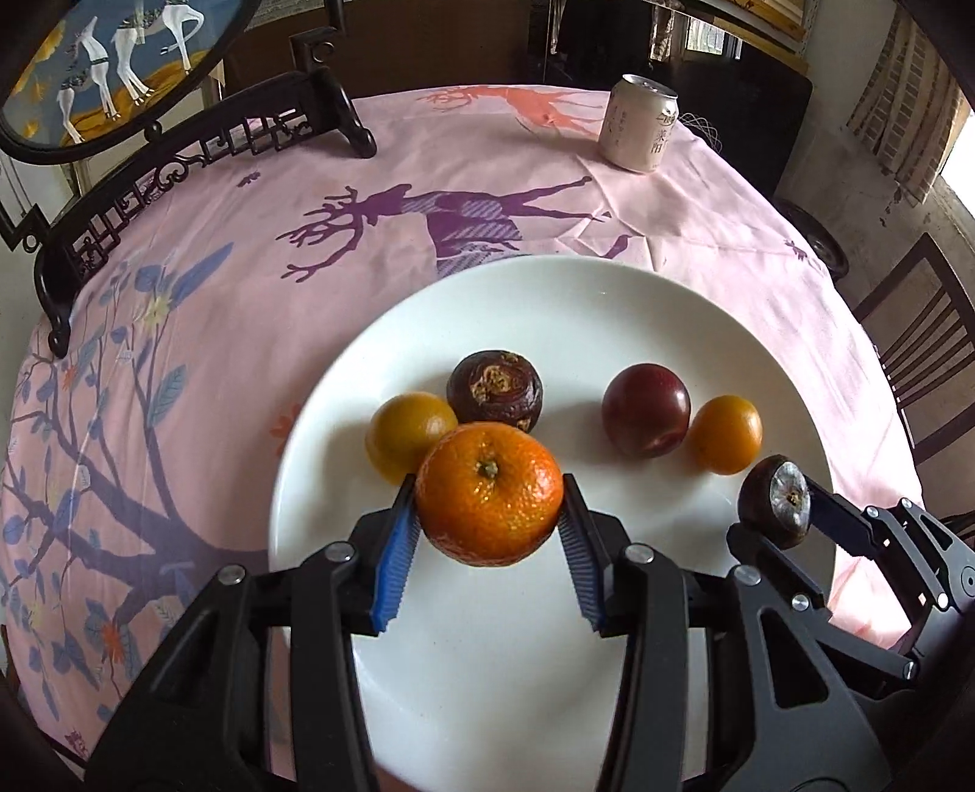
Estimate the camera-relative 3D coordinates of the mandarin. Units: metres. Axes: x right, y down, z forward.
(0.000, 0.030, 0.094)
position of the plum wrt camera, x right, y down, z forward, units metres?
(0.061, 0.009, 0.135)
